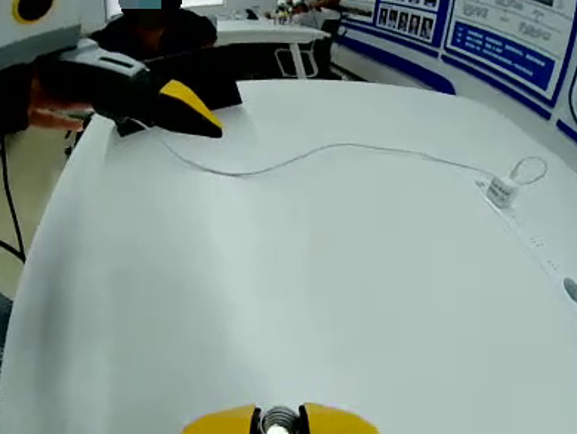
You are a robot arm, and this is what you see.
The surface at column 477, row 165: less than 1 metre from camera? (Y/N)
Y

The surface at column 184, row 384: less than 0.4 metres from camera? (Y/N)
Y

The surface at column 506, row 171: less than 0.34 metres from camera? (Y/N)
N

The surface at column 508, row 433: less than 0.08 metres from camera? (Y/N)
N

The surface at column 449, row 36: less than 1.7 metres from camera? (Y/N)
N

